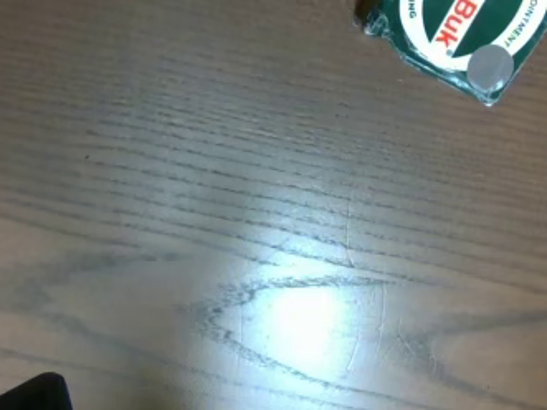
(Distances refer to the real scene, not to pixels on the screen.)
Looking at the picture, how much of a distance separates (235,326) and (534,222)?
0.524ft

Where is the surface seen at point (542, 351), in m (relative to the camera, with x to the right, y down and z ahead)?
(0.148, 0.080, 0.279)

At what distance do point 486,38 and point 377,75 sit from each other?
0.158ft

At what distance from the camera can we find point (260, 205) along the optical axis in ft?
0.832

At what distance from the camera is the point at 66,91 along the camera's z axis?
23.7 cm

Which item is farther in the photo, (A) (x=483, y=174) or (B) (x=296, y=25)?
(A) (x=483, y=174)

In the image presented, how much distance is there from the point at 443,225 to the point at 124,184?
151mm

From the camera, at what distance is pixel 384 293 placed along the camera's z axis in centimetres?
27.0

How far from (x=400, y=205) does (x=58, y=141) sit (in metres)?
0.157

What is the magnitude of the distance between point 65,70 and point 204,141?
0.063m

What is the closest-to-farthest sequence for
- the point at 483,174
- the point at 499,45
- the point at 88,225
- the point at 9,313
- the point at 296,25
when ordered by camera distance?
1. the point at 499,45
2. the point at 296,25
3. the point at 483,174
4. the point at 88,225
5. the point at 9,313

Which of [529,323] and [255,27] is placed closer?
[255,27]

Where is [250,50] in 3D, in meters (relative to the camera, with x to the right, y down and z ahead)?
(-0.009, -0.064, 0.225)

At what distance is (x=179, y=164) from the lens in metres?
0.248

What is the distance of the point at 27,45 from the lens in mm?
231

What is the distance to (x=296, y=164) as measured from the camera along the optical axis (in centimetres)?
24.4

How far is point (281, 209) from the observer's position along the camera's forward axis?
9.99 inches

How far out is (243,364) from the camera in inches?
11.57

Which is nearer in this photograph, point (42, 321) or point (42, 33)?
point (42, 33)

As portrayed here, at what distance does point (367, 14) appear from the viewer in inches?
8.47

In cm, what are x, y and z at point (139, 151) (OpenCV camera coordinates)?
(-5.9, -2.4, 24.7)

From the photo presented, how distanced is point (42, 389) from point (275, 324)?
198 millimetres

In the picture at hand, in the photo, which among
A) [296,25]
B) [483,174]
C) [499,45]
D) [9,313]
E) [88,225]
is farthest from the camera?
[9,313]
